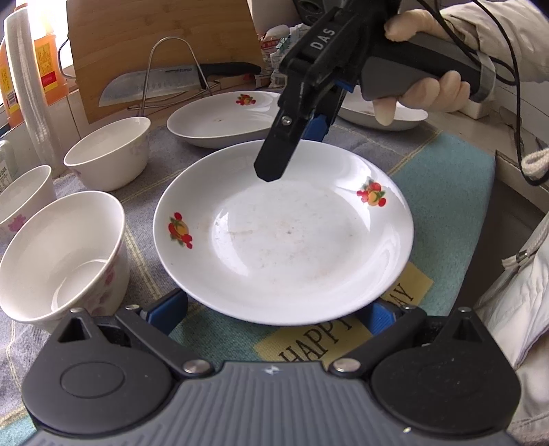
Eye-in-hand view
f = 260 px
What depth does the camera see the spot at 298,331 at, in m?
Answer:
About 0.140 m from the camera.
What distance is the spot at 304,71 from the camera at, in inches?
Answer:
Somewhere near 4.1 in.
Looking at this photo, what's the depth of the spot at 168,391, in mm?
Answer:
The camera is 48 mm from the spot at 168,391.
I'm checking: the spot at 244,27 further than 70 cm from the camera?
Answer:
no
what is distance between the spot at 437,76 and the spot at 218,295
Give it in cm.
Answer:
Approximately 21.7 cm.
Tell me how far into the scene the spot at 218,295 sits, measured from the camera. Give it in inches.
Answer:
I'd say 5.3 in.
